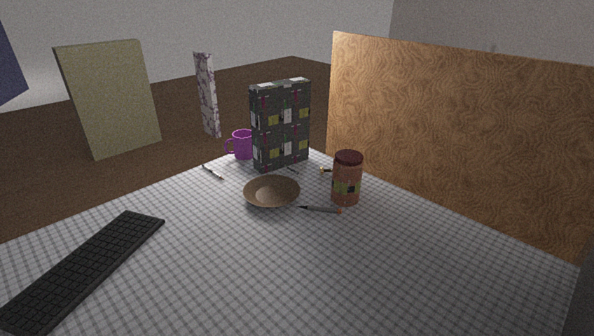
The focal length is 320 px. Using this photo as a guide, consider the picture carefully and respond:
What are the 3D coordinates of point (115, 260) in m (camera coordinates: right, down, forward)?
(-0.419, 0.212, 0.741)

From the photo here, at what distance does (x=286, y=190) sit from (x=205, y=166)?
12.41 inches

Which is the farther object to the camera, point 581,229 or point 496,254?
point 581,229

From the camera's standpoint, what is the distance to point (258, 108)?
974mm

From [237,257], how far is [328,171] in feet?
1.50

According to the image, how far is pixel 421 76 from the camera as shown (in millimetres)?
1201

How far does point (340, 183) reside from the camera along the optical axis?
904 mm

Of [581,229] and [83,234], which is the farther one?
[581,229]

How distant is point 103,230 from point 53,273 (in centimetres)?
14.3

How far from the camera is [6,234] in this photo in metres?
2.13

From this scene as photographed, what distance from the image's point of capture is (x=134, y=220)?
2.807ft

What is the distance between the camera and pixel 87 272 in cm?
70.5

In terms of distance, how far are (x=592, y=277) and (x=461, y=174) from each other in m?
0.66

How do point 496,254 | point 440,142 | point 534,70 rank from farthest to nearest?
point 440,142 > point 534,70 > point 496,254

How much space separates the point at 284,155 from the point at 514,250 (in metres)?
0.71

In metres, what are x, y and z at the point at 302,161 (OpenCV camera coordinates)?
(0.019, -0.024, 1.177)

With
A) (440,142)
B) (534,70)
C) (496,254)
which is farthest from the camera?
(440,142)

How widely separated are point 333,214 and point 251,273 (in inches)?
11.69

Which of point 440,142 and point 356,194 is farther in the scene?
point 440,142

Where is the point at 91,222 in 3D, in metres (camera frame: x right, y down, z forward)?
(-0.558, 0.149, 0.872)

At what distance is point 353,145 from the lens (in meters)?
1.55

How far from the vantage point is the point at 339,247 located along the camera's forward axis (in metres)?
0.80

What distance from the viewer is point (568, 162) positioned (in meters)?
0.98
